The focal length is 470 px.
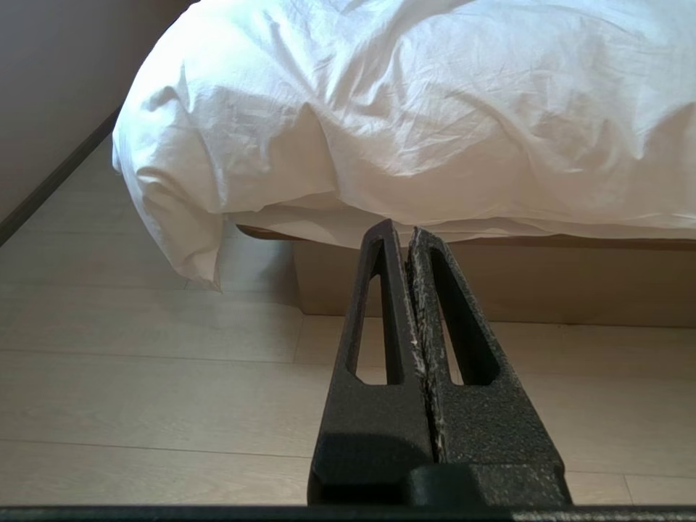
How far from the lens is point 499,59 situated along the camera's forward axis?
0.602 m

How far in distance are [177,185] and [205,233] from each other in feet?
0.379

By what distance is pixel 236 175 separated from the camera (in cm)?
69.0

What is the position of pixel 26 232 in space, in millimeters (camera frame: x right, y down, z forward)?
(-887, -79, 1352)

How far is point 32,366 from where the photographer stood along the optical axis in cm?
102.4

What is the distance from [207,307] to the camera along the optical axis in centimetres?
111.3

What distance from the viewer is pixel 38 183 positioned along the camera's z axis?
1448mm

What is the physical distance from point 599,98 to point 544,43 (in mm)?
101

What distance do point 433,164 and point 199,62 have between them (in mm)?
357

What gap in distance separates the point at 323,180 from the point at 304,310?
45.7 cm

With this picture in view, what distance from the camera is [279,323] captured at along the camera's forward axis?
106.1 cm

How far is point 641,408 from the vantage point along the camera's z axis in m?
0.868

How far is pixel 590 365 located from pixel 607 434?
0.487 ft

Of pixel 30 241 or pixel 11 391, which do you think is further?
pixel 30 241

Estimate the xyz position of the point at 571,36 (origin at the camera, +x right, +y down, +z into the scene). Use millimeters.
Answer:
(293, -294, 605)

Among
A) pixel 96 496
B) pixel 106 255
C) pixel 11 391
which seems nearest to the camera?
pixel 96 496

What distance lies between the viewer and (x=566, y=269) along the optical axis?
0.892 metres

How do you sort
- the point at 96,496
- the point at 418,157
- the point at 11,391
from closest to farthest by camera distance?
the point at 418,157 < the point at 96,496 < the point at 11,391

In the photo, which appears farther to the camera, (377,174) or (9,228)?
(9,228)

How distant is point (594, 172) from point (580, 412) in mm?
494

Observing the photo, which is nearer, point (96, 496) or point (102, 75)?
point (96, 496)

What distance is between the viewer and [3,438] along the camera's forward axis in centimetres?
91.1

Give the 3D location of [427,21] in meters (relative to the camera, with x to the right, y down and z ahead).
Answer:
(0.111, -0.334, 0.655)
